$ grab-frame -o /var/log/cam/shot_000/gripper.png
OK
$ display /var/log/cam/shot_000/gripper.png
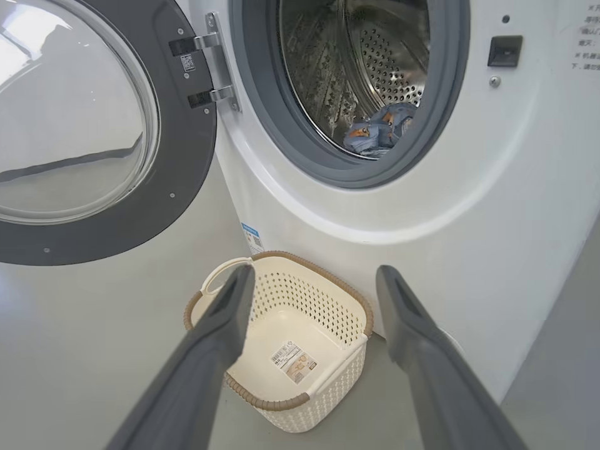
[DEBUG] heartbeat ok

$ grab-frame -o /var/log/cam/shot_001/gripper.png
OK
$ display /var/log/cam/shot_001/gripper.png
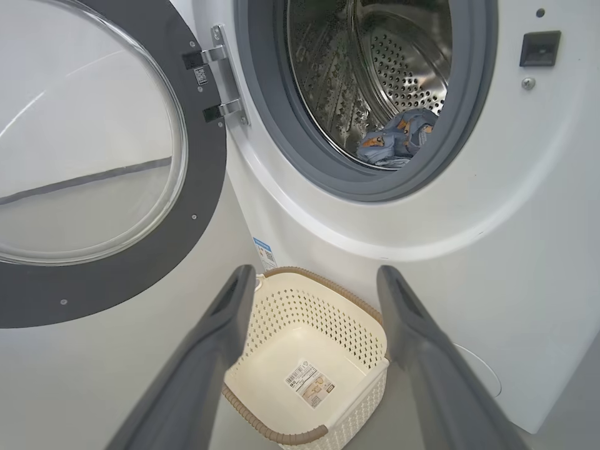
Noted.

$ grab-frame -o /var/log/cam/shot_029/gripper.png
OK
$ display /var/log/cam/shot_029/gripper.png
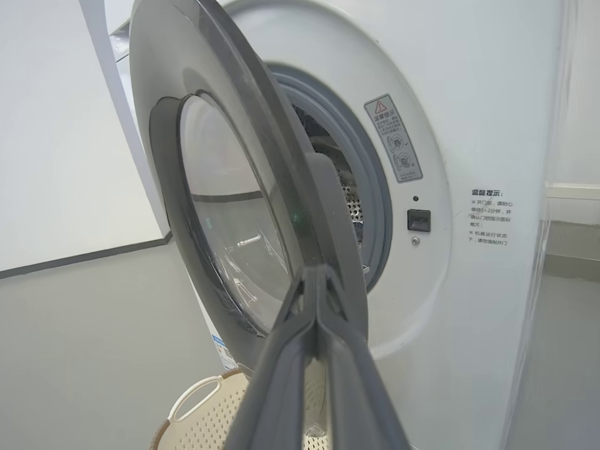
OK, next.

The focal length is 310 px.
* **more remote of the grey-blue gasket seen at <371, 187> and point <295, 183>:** grey-blue gasket seen at <371, 187>
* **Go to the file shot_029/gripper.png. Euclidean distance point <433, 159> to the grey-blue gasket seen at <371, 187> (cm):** 7
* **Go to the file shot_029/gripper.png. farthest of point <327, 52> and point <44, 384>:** point <44, 384>
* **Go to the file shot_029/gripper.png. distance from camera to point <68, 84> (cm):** 129
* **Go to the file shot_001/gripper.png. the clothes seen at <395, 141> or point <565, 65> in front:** point <565, 65>
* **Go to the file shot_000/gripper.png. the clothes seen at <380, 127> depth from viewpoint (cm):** 47
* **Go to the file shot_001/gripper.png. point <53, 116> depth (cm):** 37
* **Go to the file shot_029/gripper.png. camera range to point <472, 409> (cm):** 32
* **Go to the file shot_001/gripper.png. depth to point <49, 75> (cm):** 35
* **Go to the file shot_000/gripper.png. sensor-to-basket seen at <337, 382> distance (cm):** 37
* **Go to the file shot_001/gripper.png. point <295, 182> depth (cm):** 49
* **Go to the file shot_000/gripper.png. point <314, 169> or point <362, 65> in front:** point <314, 169>
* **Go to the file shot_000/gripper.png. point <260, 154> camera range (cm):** 53
